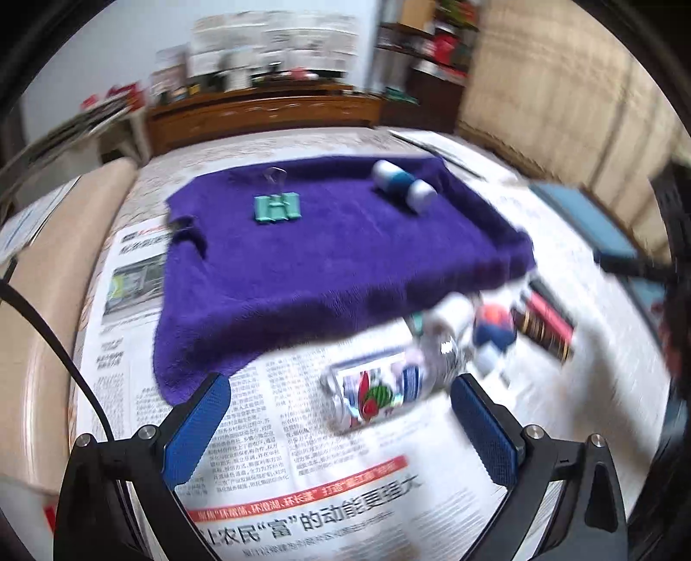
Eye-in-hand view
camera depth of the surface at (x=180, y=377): 14 centimetres
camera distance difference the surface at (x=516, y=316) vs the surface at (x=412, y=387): 6 centimetres
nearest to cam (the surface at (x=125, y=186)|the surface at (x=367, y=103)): the surface at (x=125, y=186)
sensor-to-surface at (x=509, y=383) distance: 17 centimetres
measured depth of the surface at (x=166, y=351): 13 centimetres
